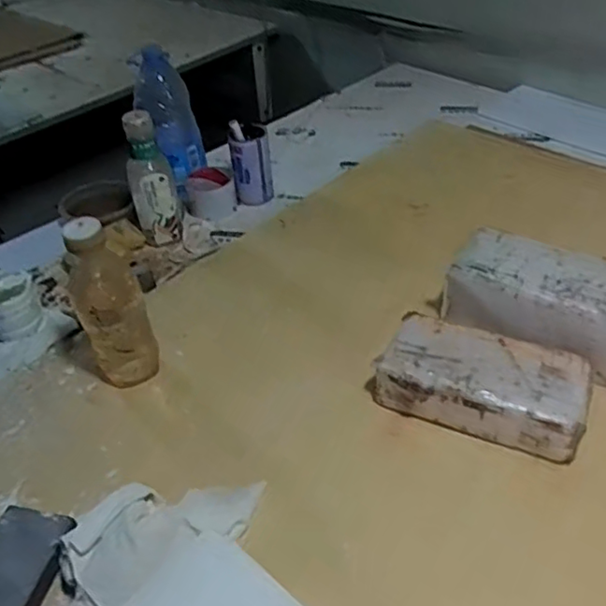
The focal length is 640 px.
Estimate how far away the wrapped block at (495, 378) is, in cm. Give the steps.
Edge pixels: (376, 359), (586, 426)
Real size: about 23.3 cm
Size in pixels = sqrt((586 - 376)^2 + (426 - 359)^2) = 220 px
Distance from the camera = focal length * real size / size in pixels = 640 * 23.3 / 220 = 67.8 cm
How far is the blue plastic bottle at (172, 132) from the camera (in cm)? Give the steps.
Edge pixels: (150, 44), (185, 202)
Real size: about 25.7 cm
Size in pixels = sqrt((185 - 150)^2 + (202 - 44)^2) = 162 px
Distance from the camera = focal length * real size / size in pixels = 640 * 25.7 / 162 = 101.5 cm
